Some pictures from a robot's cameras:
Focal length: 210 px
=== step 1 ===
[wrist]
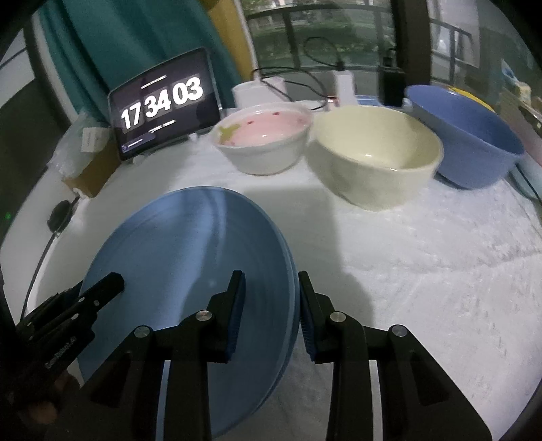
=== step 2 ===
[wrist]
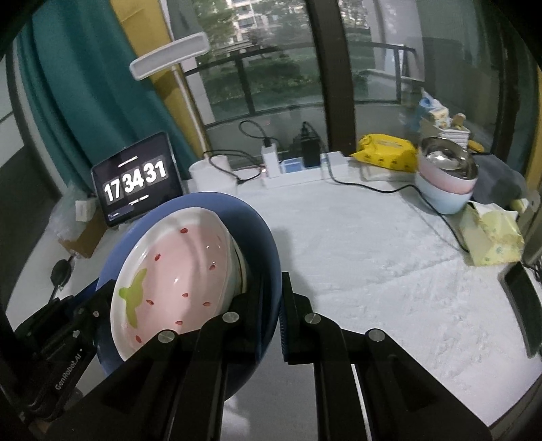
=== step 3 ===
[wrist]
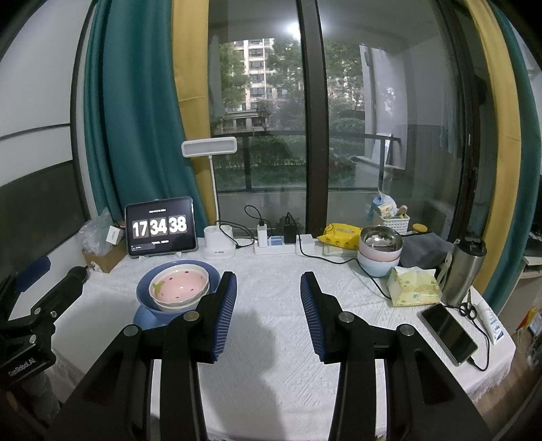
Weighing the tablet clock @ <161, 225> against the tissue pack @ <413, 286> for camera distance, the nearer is the tissue pack.
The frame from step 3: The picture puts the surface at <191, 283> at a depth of four hundred two millimetres.
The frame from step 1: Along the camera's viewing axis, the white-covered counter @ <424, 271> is one hundred twenty-nine millimetres out.
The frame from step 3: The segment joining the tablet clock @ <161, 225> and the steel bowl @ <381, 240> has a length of six hundred sixty-one millimetres.
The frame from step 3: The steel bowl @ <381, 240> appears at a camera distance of four hundred ninety-two millimetres.
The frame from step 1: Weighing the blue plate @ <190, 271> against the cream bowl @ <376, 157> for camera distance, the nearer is the blue plate.
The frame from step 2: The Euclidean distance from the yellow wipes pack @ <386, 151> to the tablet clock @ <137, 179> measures five hundred sixty-three millimetres.
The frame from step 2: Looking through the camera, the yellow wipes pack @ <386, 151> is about three hundred fifty-one millimetres away.
